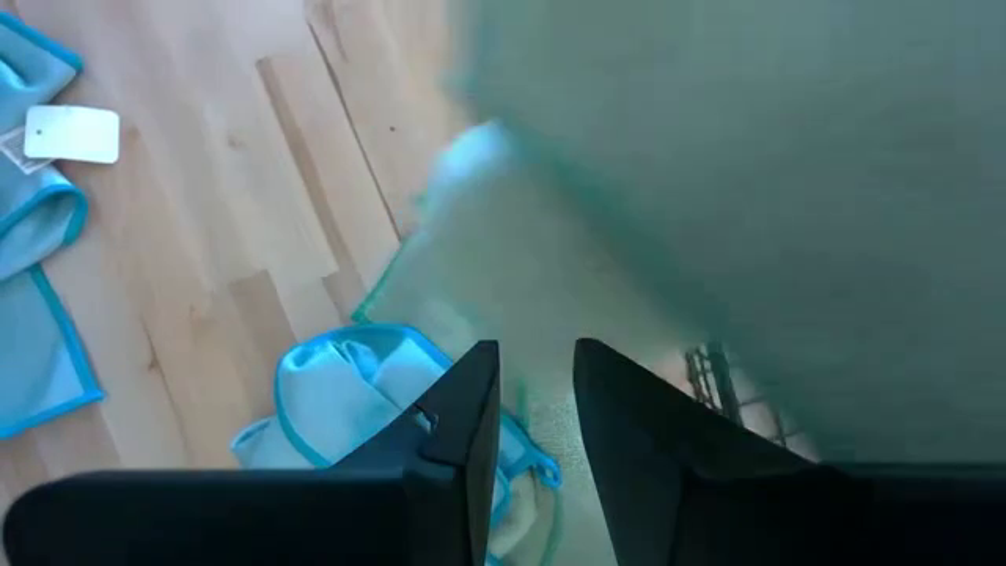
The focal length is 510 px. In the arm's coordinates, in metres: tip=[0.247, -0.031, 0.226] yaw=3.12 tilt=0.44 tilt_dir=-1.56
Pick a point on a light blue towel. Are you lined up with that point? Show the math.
Light blue towel: pixel (47, 379)
Where the gripper would land: (522, 338)
Error right in the picture ~ -0.300 m
Error up in the picture ~ -0.028 m
Picture right, in the arm's axes = (cos(yaw), sin(yaw)) = (cos(3.12), sin(3.12)) = (-1.000, 0.022)
Picture up, in the arm's axes = (-sin(yaw), cos(yaw)) = (-0.022, -1.000)
Move = error right * picture right + error up * picture up = -0.300 * (-1.000, 0.022) + (-0.028) * (-0.022, -1.000) = (0.301, 0.021) m
New position = tip + move = (0.247, -0.031) + (0.301, 0.021) = (0.548, -0.010) m
Distance to move = sqrt(0.301**2 + 0.021**2) = 0.302 m
Lined up (within 0.02 m)? 0.302 >= 0.02, so no
